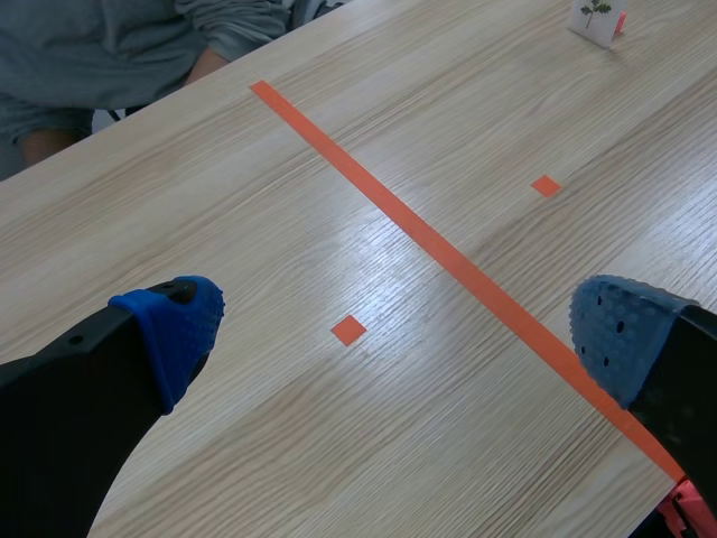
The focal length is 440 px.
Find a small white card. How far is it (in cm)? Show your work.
Position in the image: (594, 18)
Edges: (568, 24), (623, 24)
Apparent size = 623 − 568 = 55 px
True size ≈ 5.8 cm
Depth = focal length × true size ÷ apparent size = 440 × 5.8 ÷ 55 = 46.4 cm
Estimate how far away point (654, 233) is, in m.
0.351
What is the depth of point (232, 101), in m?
0.507
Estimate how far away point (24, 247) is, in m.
0.425
